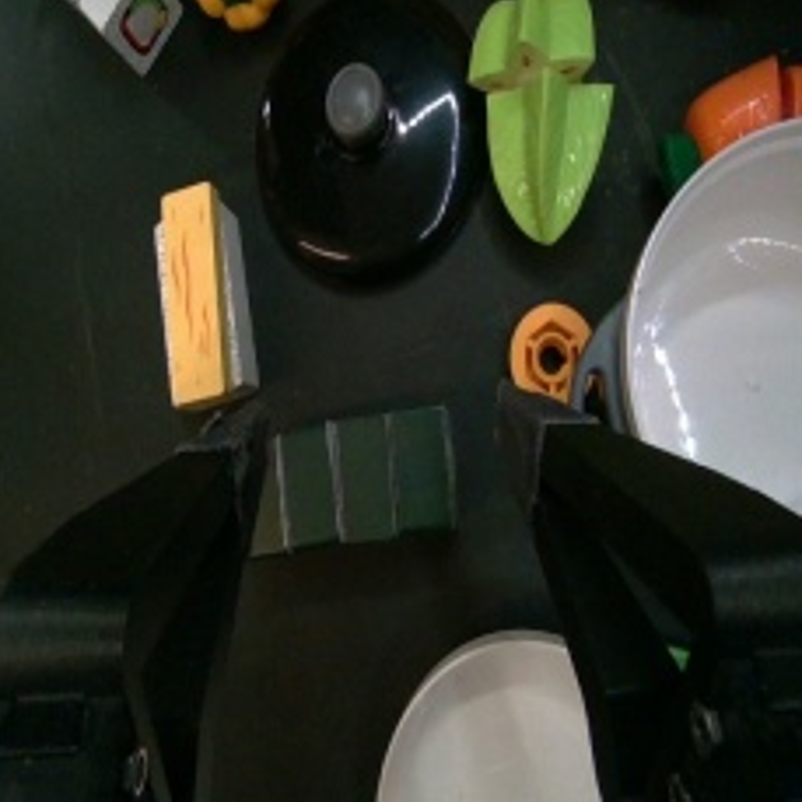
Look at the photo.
1. If this image loads line by line from the bottom up, which of the dark green block @ (362, 446) or the black round lid appears on screen first? Format: JSON
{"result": "the dark green block"}
2. If each object's y is its pixel distance from the top edge of the image, which is nearer zero, the dark green block @ (362, 446) or the black round lid? Format: JSON
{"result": "the black round lid"}
